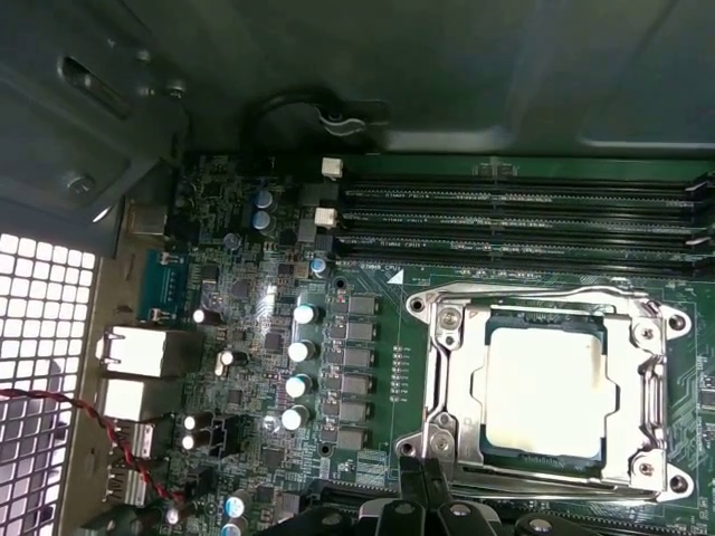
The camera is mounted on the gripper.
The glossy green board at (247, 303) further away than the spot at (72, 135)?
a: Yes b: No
a
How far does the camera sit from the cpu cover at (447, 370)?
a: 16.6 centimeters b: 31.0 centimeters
a
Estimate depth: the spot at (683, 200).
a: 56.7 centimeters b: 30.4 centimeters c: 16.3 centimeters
c
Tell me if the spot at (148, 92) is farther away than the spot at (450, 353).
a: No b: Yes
a
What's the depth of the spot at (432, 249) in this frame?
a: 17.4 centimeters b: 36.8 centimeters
a
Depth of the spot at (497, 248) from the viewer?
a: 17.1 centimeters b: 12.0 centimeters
a
